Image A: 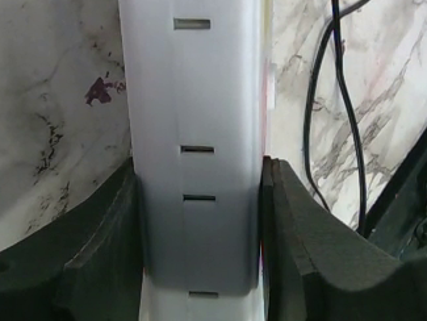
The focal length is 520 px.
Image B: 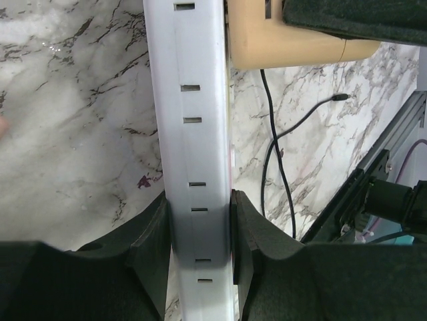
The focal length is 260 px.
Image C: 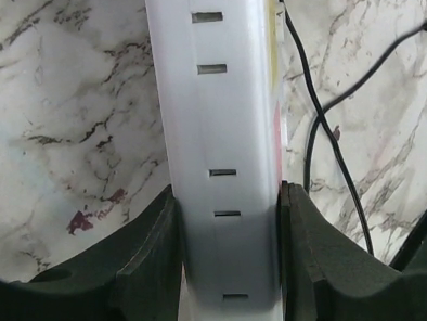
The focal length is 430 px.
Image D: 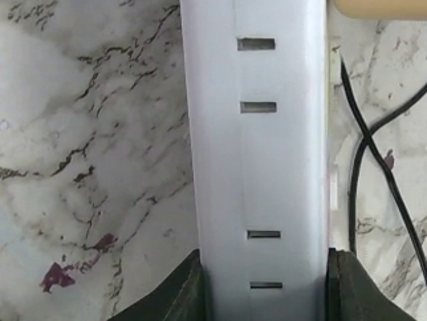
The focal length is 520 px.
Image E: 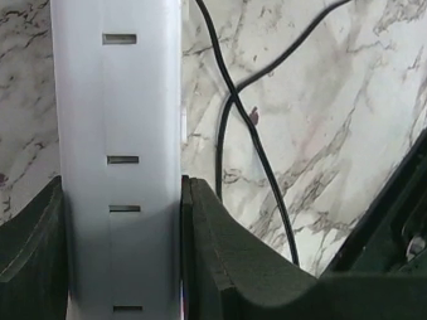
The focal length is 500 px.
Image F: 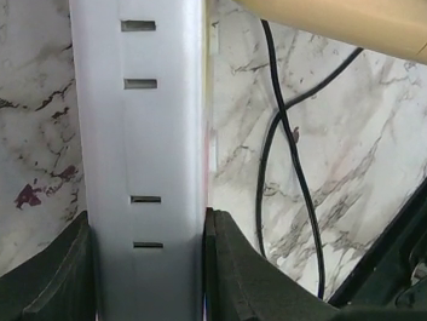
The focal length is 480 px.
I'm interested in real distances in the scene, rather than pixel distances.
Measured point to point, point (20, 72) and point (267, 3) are 88 millimetres apart.
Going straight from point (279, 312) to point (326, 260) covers 263 millimetres.
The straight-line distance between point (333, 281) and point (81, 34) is 284 millimetres.
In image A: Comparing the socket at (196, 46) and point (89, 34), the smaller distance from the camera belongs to the socket at (196, 46).
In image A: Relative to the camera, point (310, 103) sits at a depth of 258 millimetres.
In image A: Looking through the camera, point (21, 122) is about 147 millimetres away.
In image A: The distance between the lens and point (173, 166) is 123 millimetres.
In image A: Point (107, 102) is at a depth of 167 millimetres.
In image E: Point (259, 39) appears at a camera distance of 250 millimetres.
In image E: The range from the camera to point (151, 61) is 110 millimetres.
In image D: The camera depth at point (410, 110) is 239 millimetres.
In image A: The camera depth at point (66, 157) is 163 millimetres.
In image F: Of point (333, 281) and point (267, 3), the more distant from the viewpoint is point (333, 281).
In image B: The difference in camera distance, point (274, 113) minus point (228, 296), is 111 millimetres.
